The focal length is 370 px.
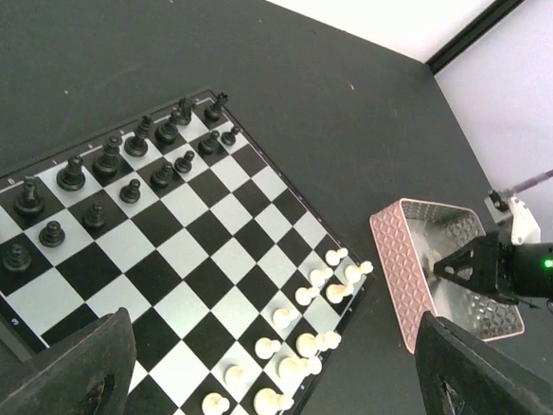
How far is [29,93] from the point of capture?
12.13 inches

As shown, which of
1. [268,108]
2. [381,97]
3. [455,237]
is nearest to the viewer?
[268,108]

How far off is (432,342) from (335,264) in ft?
0.975

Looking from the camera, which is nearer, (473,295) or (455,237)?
(473,295)

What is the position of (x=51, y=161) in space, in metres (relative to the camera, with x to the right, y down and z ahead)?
(-0.171, -0.035, 0.278)

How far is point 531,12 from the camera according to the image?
0.713 m

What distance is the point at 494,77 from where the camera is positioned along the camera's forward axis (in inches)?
30.12

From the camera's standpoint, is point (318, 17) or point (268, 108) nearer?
point (268, 108)

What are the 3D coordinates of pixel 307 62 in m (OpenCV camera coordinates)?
(0.047, -0.221, 0.563)

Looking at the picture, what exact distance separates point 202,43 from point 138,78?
4.53 inches

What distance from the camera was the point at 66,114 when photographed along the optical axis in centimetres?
31.7

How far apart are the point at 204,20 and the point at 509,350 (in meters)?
0.605

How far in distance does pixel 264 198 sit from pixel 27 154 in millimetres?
204

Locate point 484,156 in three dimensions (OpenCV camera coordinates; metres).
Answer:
(0.437, -0.106, 0.777)

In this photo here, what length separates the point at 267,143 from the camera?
0.433 meters

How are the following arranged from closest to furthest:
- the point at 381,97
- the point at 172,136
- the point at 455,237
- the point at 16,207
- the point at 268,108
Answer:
the point at 16,207, the point at 172,136, the point at 268,108, the point at 455,237, the point at 381,97

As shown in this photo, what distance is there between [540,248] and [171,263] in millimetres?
362

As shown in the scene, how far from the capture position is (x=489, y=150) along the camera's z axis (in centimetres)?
77.0

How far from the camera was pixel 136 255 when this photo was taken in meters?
0.280

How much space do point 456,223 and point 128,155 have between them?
0.462m

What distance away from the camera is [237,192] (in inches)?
14.11

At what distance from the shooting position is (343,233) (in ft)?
1.425
